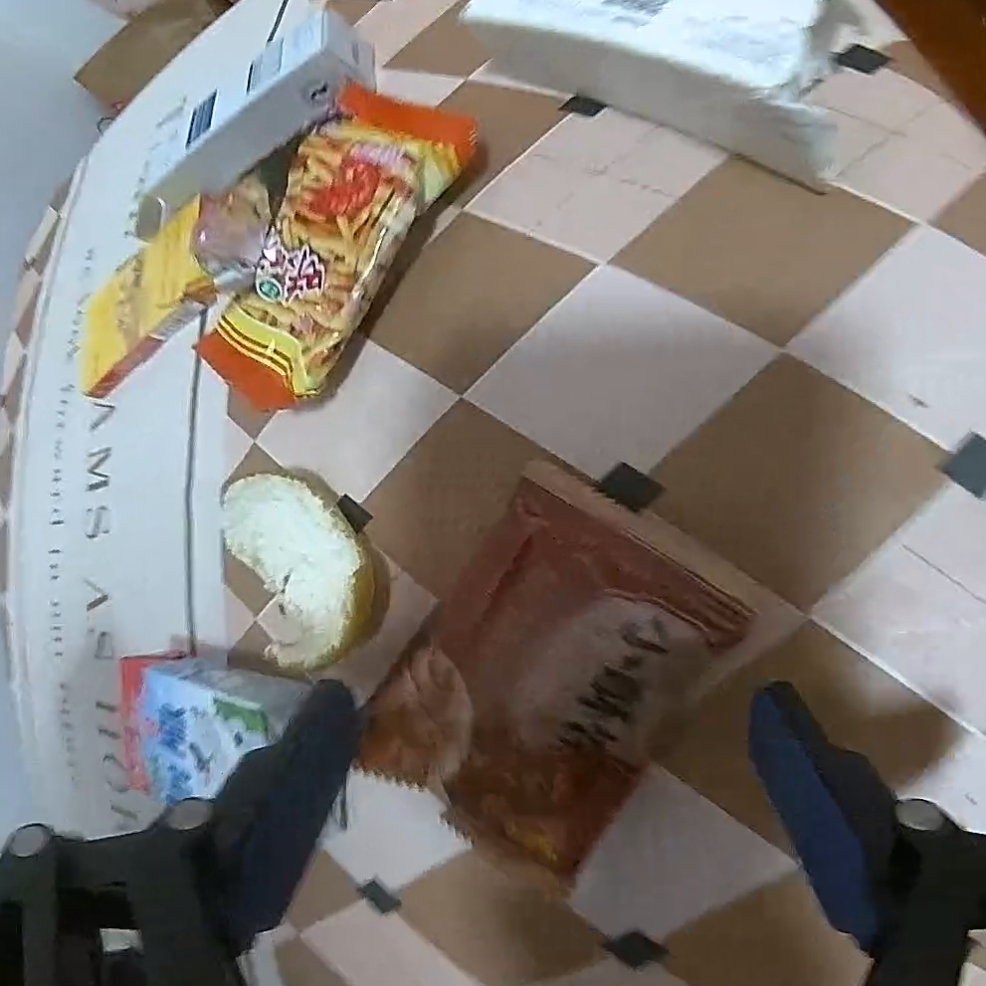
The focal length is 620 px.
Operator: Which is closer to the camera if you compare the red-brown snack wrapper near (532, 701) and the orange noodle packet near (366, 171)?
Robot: The red-brown snack wrapper is nearer the lens.
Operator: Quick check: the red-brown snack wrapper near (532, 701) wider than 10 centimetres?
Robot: no
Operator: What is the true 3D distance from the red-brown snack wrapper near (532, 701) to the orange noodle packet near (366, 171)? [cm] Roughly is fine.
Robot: About 15 centimetres, straight-line.
